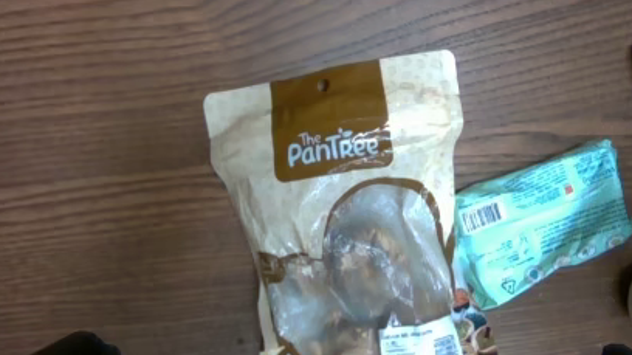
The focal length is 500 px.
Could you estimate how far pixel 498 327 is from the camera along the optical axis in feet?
1.10

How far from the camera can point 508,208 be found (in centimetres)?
31.0

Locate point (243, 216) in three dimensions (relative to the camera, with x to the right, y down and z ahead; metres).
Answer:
(-0.043, 0.023, 0.308)

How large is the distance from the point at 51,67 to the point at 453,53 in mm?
250

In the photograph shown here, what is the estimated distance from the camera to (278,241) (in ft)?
0.98

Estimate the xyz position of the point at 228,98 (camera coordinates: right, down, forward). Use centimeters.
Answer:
(-5.4, -4.9, 32.0)

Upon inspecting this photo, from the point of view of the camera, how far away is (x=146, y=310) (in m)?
0.33

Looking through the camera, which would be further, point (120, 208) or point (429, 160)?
point (120, 208)

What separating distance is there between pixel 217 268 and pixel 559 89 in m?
0.26

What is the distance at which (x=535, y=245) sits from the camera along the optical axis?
0.31 metres

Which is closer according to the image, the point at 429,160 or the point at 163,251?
the point at 429,160

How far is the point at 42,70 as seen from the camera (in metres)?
0.32

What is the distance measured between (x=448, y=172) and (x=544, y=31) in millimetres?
119

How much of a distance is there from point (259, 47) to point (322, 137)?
7.6cm

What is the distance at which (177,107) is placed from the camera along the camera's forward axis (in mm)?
321

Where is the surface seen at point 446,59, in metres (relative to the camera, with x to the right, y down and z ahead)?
(0.078, -0.070, 0.294)

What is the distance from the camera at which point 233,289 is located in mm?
329

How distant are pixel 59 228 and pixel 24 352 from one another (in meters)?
0.08

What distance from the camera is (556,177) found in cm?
30.8

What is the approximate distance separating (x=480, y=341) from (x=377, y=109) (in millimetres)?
156
